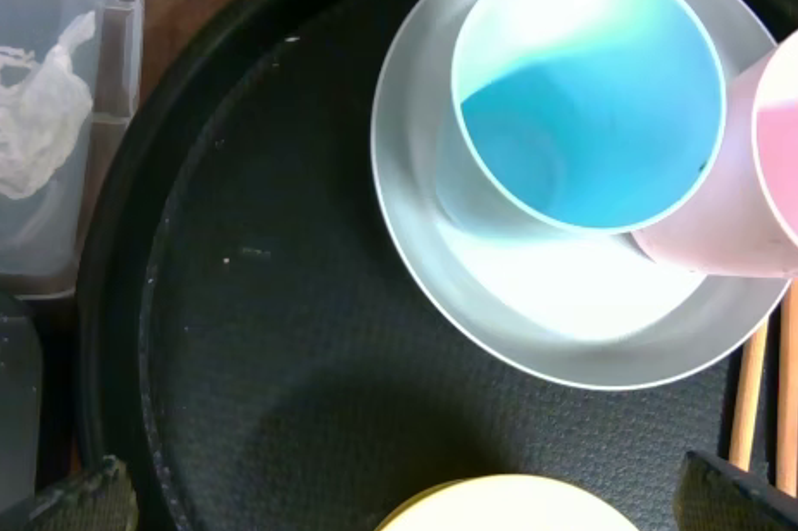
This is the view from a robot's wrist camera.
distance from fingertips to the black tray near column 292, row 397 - 12.8 centimeters.
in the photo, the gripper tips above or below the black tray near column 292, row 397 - Below.
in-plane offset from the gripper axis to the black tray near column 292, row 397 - Left by 4.4 centimeters; down by 6.1 centimeters.
